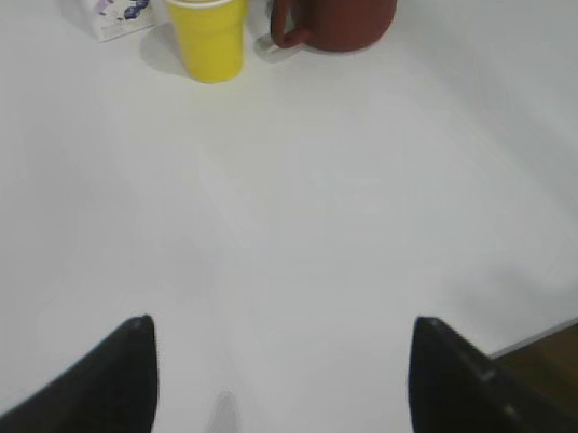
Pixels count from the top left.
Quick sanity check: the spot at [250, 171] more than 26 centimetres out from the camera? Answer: Yes.
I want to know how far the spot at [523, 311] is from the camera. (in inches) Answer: About 12.0 inches.
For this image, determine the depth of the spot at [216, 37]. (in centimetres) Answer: About 38.9 centimetres.
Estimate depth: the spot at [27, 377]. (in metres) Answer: About 0.280 metres.
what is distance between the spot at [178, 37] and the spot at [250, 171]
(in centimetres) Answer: About 12.3 centimetres.
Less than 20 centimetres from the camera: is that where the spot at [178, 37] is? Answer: No.
